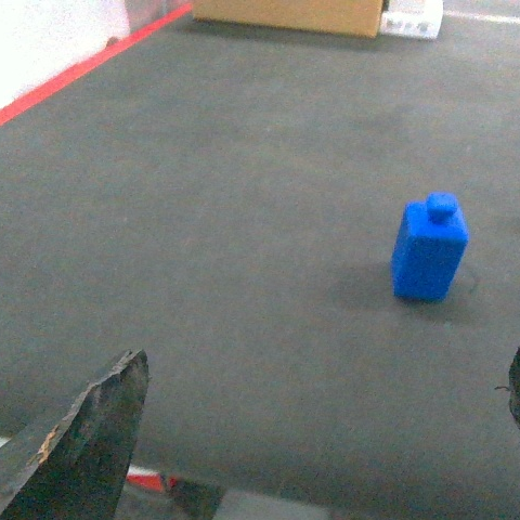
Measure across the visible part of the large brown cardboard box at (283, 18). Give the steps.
Actual span ≈ 45.3 cm
Edge pixels: (194, 18), (379, 18)
Span in the image = 379 - 194 = 185 px
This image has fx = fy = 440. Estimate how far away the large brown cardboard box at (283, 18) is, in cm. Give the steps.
Distance from the camera = focal length * actual span / span in the image = 440 * 45.3 / 185 = 107.7 cm
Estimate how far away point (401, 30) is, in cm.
105.8
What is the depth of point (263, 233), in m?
0.455
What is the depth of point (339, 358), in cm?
34.3
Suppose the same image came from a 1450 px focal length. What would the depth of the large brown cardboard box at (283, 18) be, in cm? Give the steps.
Distance from the camera = focal length * actual span / span in the image = 1450 * 45.3 / 185 = 355.1 cm
